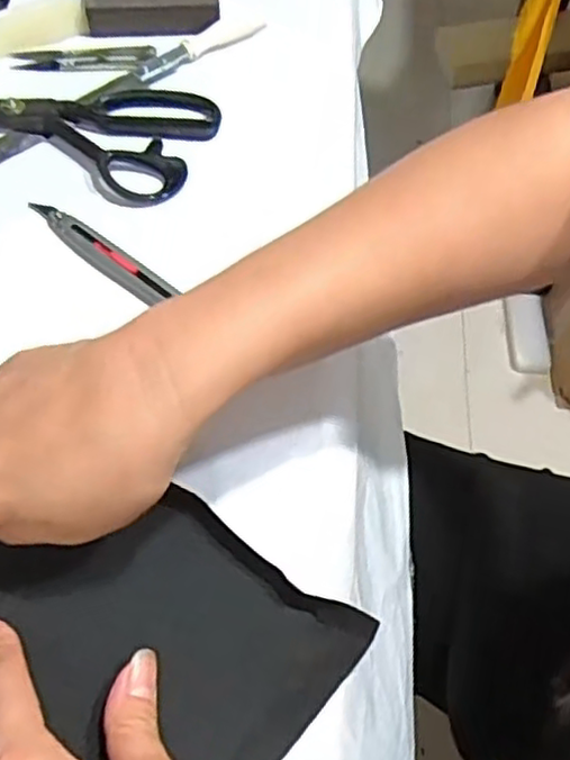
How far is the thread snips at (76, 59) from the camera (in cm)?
55.6
